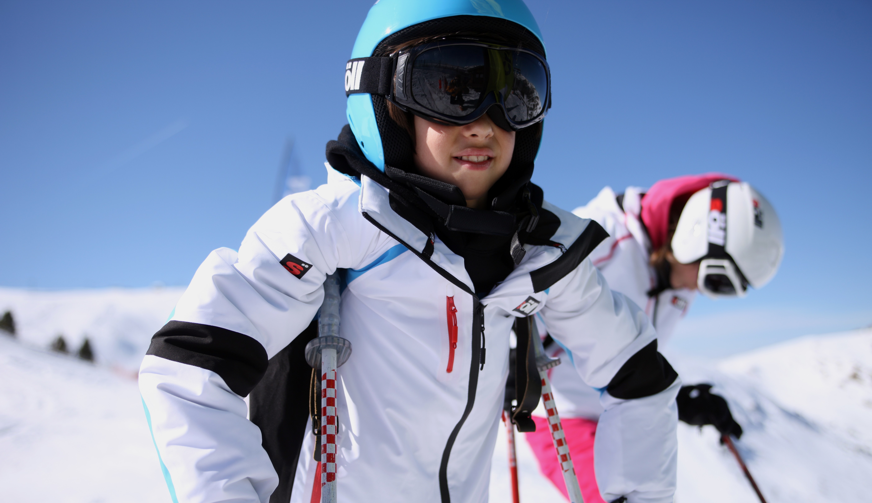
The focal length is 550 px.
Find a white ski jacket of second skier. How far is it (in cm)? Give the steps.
Pixel: (625, 281)
Edge pixels: (589, 417), (641, 189)
Size in pixels = sqrt((641 - 589)^2 + (417 - 189)^2) = 234 px
True size: about 47.7 cm
Distance = focal length * true size / size in pixels = 550 * 47.7 / 234 = 112.1 cm
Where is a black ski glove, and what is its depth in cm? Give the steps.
Pixel: (706, 410)
Edge pixels: (678, 392), (741, 431)
Size in pixels = sqrt((741 - 678)^2 + (431 - 392)^2) = 74 px
True size: about 14.3 cm
Distance = focal length * true size / size in pixels = 550 * 14.3 / 74 = 106.3 cm
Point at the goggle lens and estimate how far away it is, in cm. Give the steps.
Pixel: (479, 79)
Edge pixels: (412, 76), (547, 86)
Size in pixels = sqrt((547 - 412)^2 + (86 - 76)^2) = 135 px
True size: about 14.7 cm
Distance = focal length * true size / size in pixels = 550 * 14.7 / 135 = 59.9 cm
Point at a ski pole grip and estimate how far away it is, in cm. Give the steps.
Pixel: (329, 328)
Edge pixels: (318, 367), (333, 273)
Size in pixels = sqrt((333 - 318)^2 + (367 - 273)^2) = 95 px
True size: about 9.8 cm
Distance = focal length * true size / size in pixels = 550 * 9.8 / 95 = 56.7 cm
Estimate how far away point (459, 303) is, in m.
0.60
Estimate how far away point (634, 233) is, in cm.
114.1
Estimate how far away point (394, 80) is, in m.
0.61
